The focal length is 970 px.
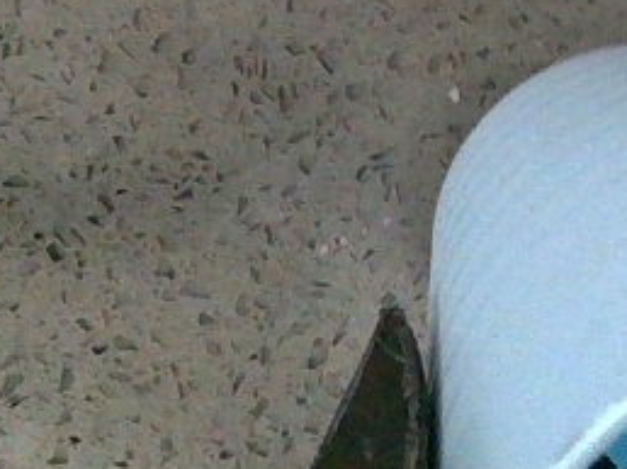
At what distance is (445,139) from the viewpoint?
14.3 centimetres

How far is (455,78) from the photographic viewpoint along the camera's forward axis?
0.143 m

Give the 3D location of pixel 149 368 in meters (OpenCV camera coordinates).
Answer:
(-0.022, 0.018, 0.137)

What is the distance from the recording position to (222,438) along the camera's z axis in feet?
0.460

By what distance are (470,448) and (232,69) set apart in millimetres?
75

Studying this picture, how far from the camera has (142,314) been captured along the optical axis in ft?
0.447

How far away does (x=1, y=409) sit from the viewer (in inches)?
5.26

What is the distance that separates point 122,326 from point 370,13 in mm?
56

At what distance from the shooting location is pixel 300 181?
139 mm

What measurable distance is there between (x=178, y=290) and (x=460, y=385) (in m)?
0.060

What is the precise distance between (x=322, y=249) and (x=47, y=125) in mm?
42

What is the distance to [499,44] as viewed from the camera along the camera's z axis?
0.144 metres

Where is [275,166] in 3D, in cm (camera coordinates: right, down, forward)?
(-0.5, -1.0, 13.8)

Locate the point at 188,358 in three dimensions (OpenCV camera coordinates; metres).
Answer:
(-0.017, 0.017, 0.138)

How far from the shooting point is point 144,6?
0.434 feet

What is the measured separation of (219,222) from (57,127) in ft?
0.084

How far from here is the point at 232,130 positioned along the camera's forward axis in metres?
0.136

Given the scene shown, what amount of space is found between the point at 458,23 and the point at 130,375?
69 millimetres
